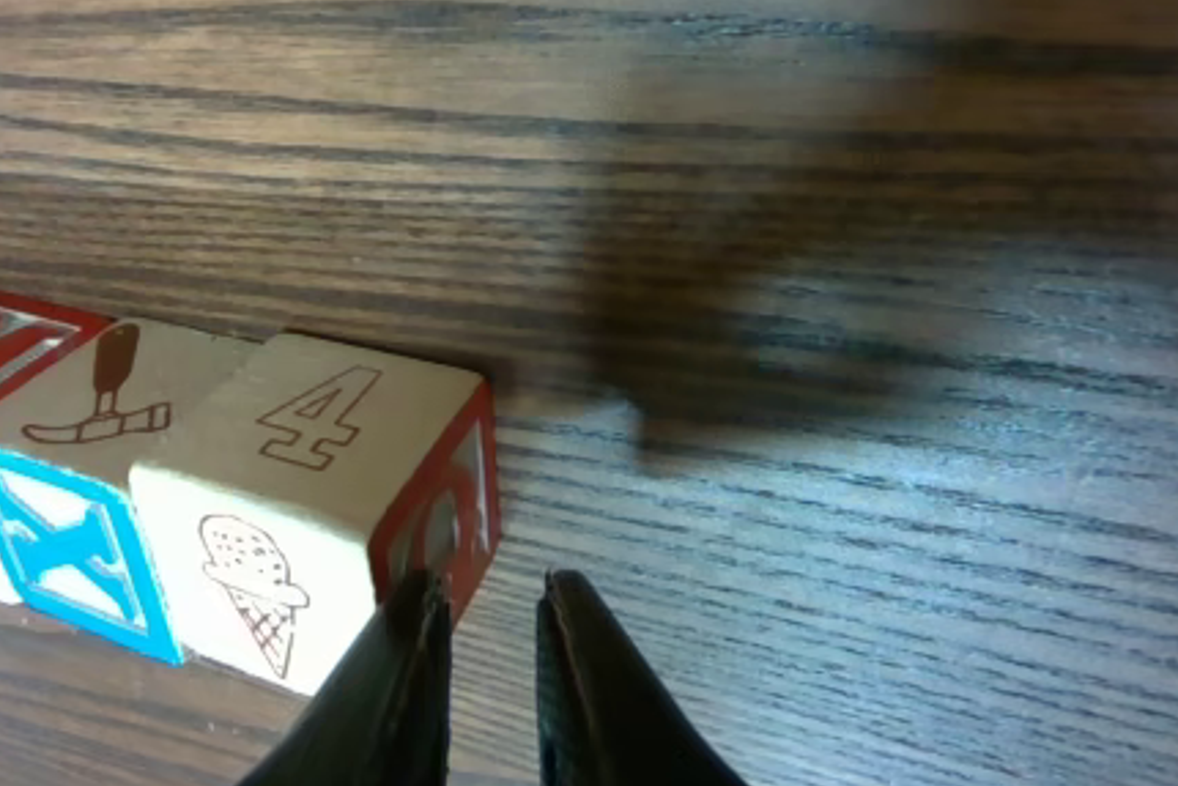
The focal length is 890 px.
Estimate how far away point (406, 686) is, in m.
0.069
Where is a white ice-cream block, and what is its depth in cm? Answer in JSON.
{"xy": [316, 488], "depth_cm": 9.1}
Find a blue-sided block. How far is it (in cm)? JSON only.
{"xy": [61, 524], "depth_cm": 10.6}
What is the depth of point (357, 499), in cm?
8.9
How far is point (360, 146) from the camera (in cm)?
10.0
